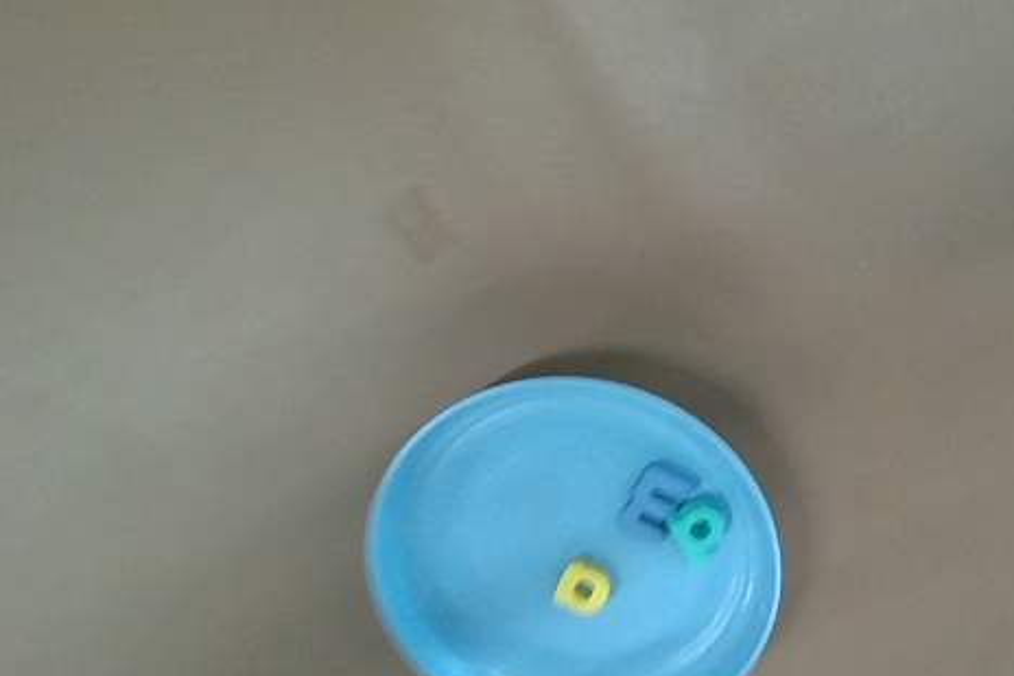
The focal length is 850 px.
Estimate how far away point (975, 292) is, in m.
0.36
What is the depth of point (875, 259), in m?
0.36
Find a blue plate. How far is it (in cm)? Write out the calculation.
Position in the image: (536, 480)
Edge pixels: (368, 562), (779, 562)
Span in pixels = 779 - 368 = 411 px
Actual span: about 19.5 cm
Depth = focal length * actual span / span in pixels = 850 * 19.5 / 411 = 40.3 cm
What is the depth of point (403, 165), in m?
0.36
